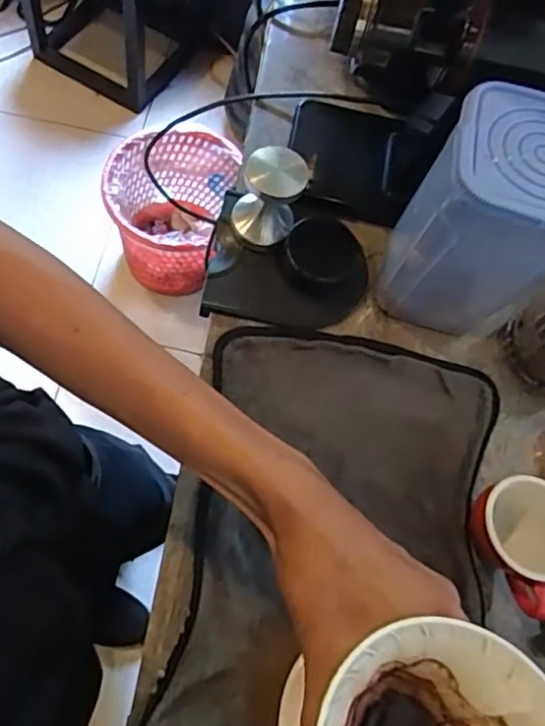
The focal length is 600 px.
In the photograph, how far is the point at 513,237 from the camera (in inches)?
15.88

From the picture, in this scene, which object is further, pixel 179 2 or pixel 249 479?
pixel 179 2

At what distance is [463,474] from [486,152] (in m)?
0.25

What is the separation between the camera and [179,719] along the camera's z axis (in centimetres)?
42.3

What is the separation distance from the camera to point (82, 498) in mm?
507

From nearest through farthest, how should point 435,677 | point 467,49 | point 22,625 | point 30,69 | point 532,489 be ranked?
point 435,677 → point 22,625 → point 467,49 → point 532,489 → point 30,69

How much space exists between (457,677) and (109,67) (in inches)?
72.58

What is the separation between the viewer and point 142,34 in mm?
1747

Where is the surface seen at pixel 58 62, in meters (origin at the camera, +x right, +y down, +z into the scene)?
(-0.663, -0.933, 1.675)

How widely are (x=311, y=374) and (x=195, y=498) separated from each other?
136mm

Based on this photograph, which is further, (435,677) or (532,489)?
(532,489)

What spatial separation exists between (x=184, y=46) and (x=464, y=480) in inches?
68.72

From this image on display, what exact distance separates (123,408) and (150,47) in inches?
70.46

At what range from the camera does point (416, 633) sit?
29.8 centimetres

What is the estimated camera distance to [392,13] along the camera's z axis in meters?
0.41

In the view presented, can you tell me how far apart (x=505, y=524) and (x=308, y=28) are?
55.3 centimetres

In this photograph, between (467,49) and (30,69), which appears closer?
(467,49)

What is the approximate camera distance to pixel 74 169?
161.1 centimetres

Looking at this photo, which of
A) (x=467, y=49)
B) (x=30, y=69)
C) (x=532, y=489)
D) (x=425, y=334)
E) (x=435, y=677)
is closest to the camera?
(x=435, y=677)

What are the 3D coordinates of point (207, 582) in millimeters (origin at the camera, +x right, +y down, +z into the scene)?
(-50, 148, 454)

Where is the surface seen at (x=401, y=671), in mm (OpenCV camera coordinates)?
(56, 138, 322)

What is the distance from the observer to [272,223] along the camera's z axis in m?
0.53

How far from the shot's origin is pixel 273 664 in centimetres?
43.9
